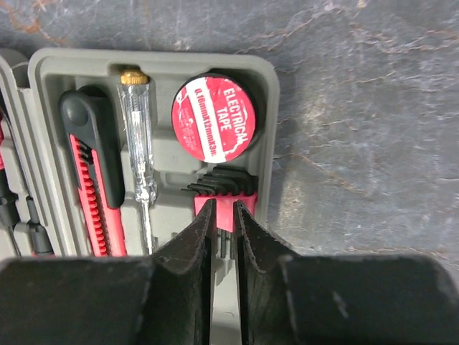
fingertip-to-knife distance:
3.1 inches
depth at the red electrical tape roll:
5.2 inches
